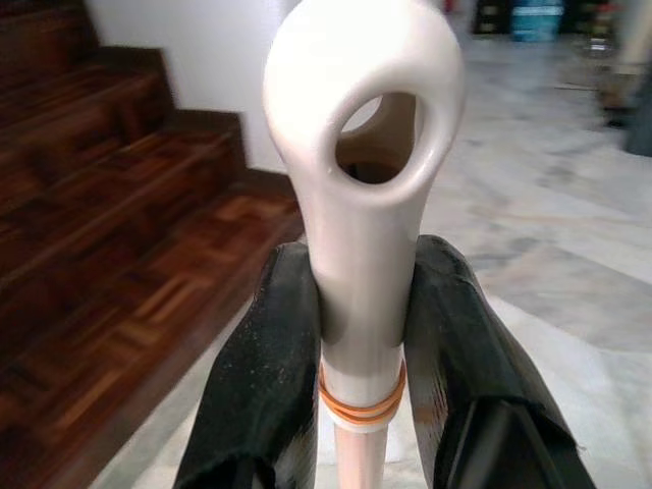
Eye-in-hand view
The estimated depth of the spot at (392, 249) from the camera is 7.1 cm.
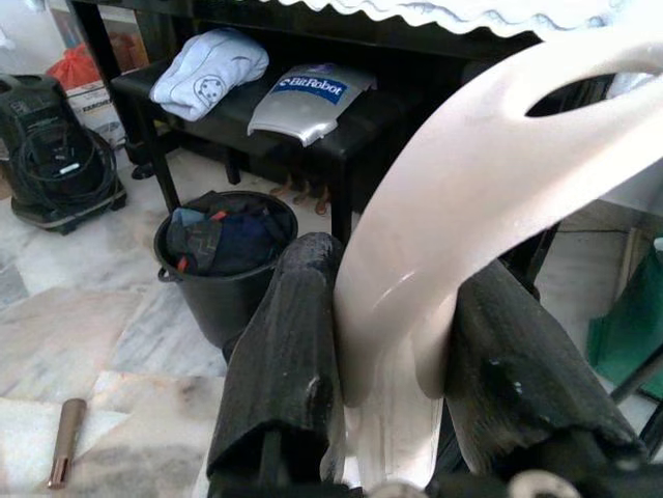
The estimated depth of the spot at (412, 448) from the camera is 8.4 cm.
